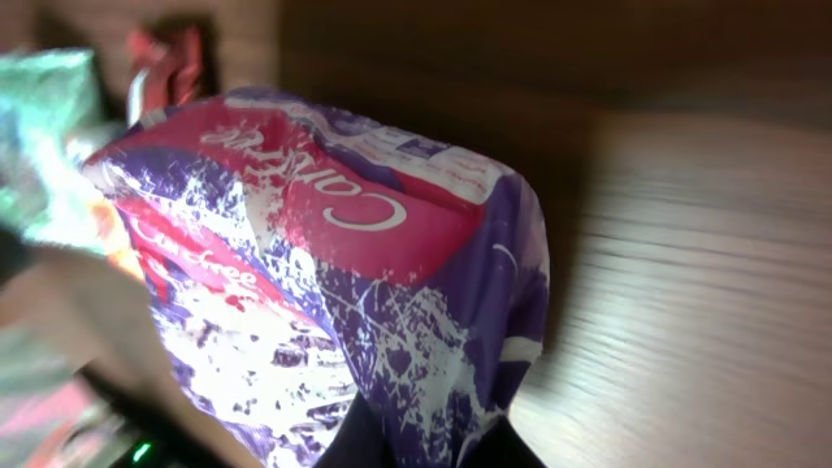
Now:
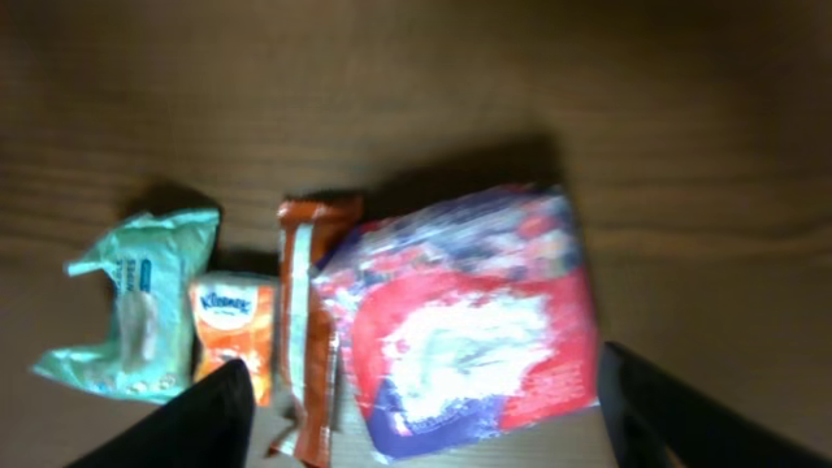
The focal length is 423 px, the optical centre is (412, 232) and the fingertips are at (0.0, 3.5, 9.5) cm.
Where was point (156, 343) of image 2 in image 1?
[56, 200]
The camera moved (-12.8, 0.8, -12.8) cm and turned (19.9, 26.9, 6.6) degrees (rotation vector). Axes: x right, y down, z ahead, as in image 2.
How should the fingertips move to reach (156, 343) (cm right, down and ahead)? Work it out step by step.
Same point in image 1: (56, 200)
Lens distortion: small
With the camera's turn undone = (56, 200) rotated by (-19.9, -26.9, -6.6) degrees = (-656, 509)
Shift in x = -656 - 156 = -812 px
Pixels from centre = -656 - 412 = -1068 px
Depth = (focal length · move right - pixels from centre · move ahead) / shift = (423 · (-12.8) - (-1068) · (-12.8)) / (-812) = (-5414.4 - 13670.4) / (-812) = -19084.8 / (-812) = 23.5 cm
Right of the camera ≈ -14.4 cm
Down from the camera ≈ 6.3 cm
Offset = (right, down, depth) - fingertips = (-14.4, 6.3, 23.5) - (0.0, 3.5, 9.5) = (-14.4, 2.8, 14.0) cm
Between the fingers? no
